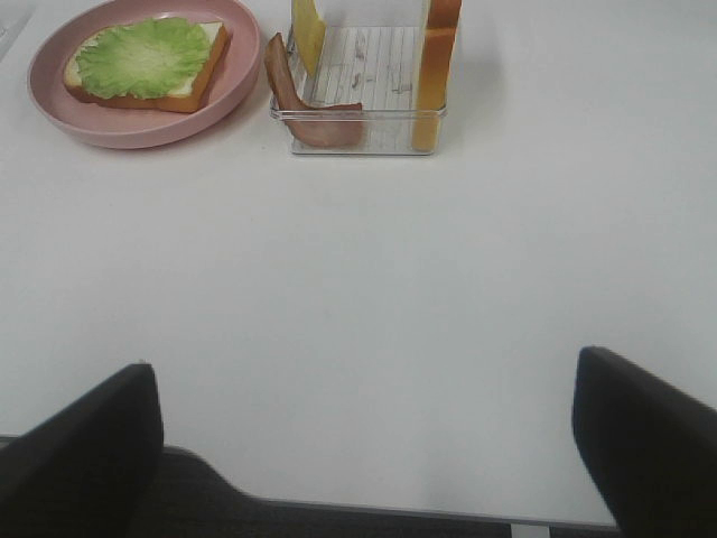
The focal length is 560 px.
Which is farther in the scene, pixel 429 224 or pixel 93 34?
pixel 93 34

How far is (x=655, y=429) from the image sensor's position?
0.300 ft

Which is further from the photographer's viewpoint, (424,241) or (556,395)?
(424,241)

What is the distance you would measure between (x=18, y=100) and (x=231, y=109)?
0.682 feet

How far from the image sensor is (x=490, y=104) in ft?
1.539

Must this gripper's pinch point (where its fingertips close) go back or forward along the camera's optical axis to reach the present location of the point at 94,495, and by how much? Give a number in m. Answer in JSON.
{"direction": "back", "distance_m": 0.028}

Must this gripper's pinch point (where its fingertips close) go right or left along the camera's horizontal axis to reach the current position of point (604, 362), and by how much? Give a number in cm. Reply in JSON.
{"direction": "right", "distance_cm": 4.7}

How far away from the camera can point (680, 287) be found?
14.23 inches

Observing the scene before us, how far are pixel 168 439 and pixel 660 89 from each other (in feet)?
1.487

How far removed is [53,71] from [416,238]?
1.191 feet

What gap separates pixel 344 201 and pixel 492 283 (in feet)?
0.412

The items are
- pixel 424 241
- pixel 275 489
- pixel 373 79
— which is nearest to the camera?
pixel 275 489

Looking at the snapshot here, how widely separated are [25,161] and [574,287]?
1.440 ft

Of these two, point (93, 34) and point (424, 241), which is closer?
point (424, 241)

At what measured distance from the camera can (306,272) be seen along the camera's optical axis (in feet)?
1.271

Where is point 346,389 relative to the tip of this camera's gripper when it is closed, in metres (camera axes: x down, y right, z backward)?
(0.054, -0.008, -0.218)

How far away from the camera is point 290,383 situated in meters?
0.343

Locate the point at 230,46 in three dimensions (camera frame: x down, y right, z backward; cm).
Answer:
(-18.7, -11.9, -52.3)

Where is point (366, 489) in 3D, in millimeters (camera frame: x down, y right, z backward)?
(131, 4, -308)

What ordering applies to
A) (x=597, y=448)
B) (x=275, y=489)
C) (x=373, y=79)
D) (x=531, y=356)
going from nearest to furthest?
(x=597, y=448), (x=275, y=489), (x=531, y=356), (x=373, y=79)

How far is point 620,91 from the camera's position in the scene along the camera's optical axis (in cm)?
46.7

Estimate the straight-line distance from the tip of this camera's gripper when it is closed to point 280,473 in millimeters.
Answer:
221

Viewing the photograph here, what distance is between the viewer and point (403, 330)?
358 millimetres

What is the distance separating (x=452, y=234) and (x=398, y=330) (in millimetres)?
84

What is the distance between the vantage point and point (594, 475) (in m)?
0.113

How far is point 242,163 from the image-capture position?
1.481 ft

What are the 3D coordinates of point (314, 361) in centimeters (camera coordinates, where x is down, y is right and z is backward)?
(7.0, -2.8, -35.0)
